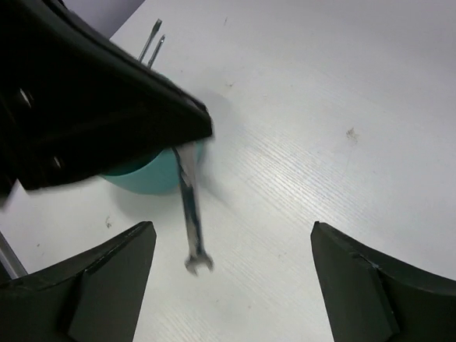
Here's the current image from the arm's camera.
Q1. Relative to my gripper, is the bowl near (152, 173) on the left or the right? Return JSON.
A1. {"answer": "left"}

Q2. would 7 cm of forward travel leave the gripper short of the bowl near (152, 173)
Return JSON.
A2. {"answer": true}

